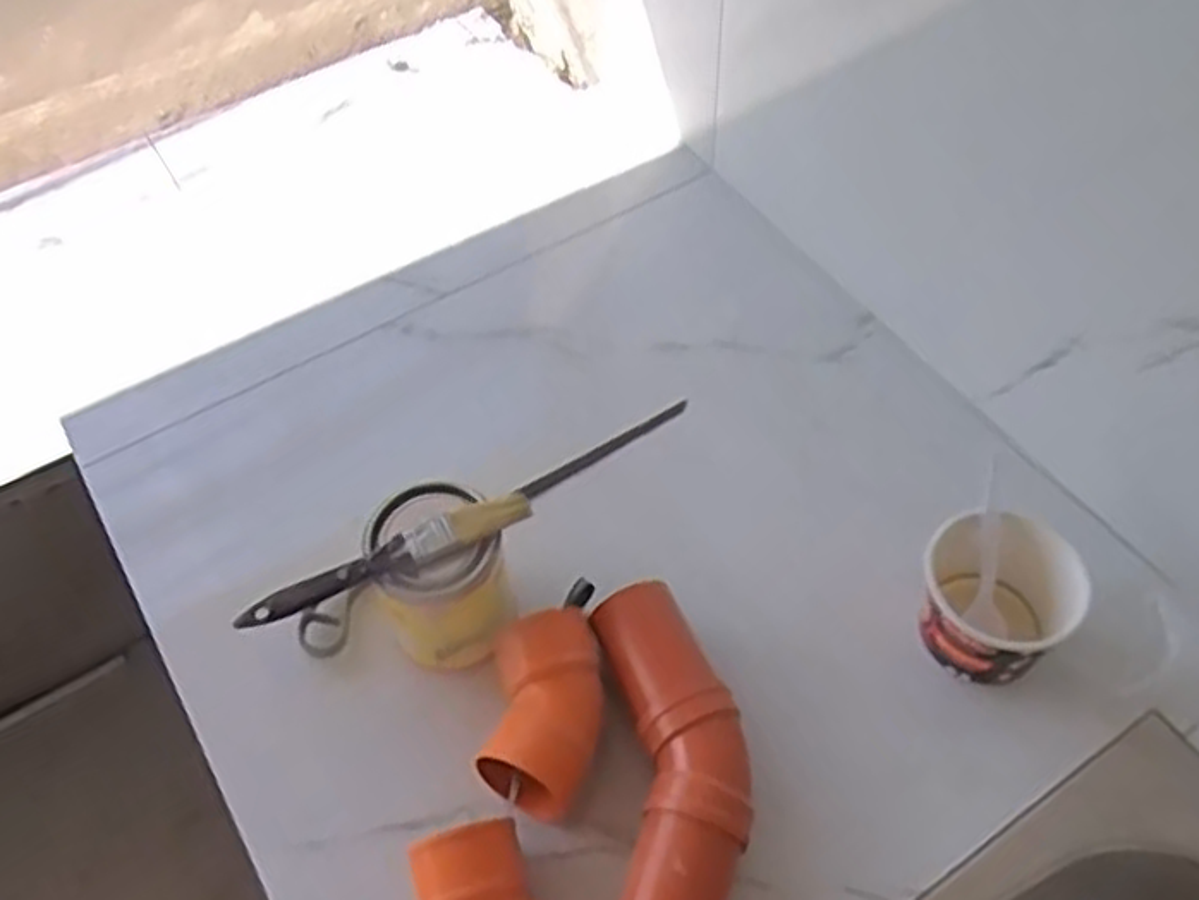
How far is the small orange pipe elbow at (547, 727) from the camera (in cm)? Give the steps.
Edges: (562, 607), (526, 814)
True span ~ 13.0 cm
Span in the image = sqrt((562 - 526)**2 + (814 - 607)**2) = 210 px
Focal length ~ 1060 px
Distance from the camera = focal length * true span / span in the image = 1060 * 13.0 / 210 = 65.6 cm
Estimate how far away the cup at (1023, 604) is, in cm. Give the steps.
Edges: (1004, 511), (1004, 683)
True span ~ 10.8 cm
Span in the image = 683 - 511 = 172 px
Distance from the camera = focal length * true span / span in the image = 1060 * 10.8 / 172 = 66.6 cm
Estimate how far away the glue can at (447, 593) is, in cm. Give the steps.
Edges: (437, 481), (437, 670)
True span ~ 12.1 cm
Span in the image = 670 - 481 = 189 px
Distance from the camera = focal length * true span / span in the image = 1060 * 12.1 / 189 = 67.9 cm
